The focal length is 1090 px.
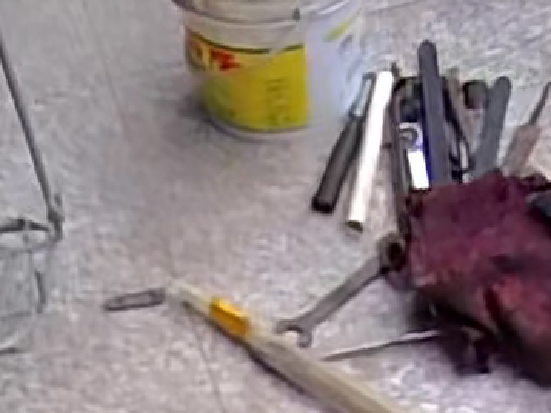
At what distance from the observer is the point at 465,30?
46.69 inches

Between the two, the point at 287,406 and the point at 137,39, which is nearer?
the point at 287,406

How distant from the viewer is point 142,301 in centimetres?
97.9

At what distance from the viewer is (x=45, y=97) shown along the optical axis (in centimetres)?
116.4

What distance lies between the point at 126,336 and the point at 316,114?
0.964 feet

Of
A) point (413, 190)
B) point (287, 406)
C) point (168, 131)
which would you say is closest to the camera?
point (287, 406)

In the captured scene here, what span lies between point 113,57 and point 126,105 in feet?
0.205

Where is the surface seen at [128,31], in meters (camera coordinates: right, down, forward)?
(-0.163, -0.194, 1.204)

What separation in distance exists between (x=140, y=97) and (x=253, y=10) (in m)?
0.253

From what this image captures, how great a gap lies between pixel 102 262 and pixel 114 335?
0.087m

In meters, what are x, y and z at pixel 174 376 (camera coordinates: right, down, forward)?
(-0.084, 0.142, 0.918)

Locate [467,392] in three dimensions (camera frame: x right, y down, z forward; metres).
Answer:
(0.150, 0.145, 0.867)

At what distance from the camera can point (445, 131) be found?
1.065 metres

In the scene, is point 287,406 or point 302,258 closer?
point 287,406

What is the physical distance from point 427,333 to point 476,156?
0.207m

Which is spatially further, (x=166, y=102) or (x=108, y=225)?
(x=166, y=102)

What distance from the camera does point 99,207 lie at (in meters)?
1.075

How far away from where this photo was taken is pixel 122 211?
106.2cm

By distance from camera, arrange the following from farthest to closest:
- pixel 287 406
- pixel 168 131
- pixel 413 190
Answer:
pixel 168 131 > pixel 413 190 > pixel 287 406

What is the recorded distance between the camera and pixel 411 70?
1144 mm

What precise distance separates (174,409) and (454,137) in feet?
1.249

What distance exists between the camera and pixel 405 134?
106.4cm

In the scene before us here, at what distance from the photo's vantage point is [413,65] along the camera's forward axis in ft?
3.776
